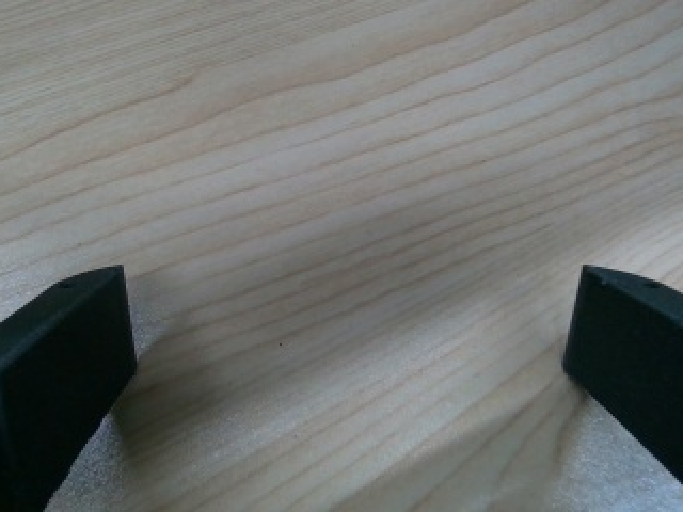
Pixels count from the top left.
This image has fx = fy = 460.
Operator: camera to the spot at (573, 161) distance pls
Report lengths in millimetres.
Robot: 157 millimetres
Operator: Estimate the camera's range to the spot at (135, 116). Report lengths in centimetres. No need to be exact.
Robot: 14 centimetres
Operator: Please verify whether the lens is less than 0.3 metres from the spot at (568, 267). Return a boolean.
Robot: True
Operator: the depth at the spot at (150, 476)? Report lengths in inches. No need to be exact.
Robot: 4 inches
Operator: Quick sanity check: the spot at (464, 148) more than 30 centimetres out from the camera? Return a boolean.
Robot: False
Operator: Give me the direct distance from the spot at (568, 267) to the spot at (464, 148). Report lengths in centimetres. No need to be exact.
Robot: 5 centimetres
